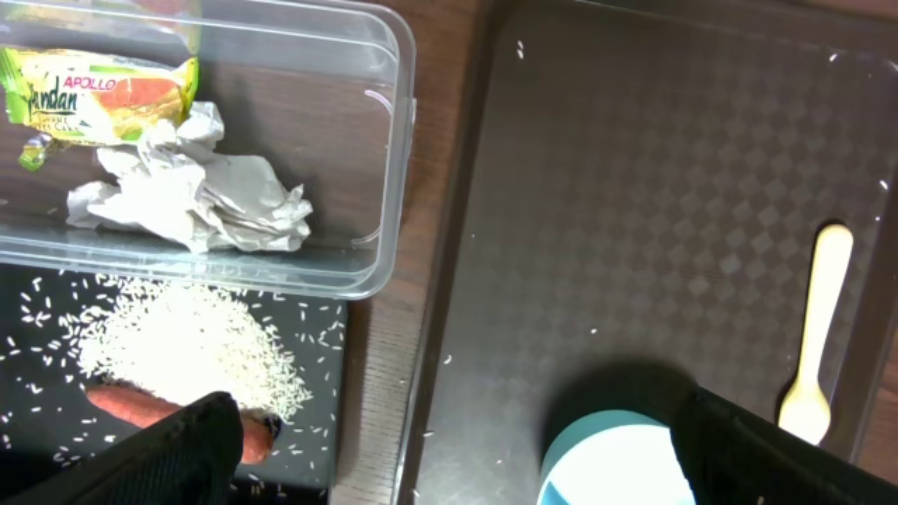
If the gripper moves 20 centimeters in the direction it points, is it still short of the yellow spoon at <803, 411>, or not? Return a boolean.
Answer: False
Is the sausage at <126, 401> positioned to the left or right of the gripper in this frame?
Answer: left
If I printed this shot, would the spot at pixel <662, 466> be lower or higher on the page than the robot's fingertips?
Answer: Lower
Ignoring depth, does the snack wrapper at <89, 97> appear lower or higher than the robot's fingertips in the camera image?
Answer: Higher
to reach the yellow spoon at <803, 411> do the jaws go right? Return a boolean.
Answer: True
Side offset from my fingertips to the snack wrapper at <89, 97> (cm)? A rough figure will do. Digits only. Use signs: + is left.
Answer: 22
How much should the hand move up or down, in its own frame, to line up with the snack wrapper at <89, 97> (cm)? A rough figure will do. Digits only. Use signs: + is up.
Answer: 4
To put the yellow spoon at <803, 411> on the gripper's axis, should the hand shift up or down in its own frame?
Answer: down
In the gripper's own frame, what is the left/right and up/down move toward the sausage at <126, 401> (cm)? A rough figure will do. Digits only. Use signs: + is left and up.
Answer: [22, -16]
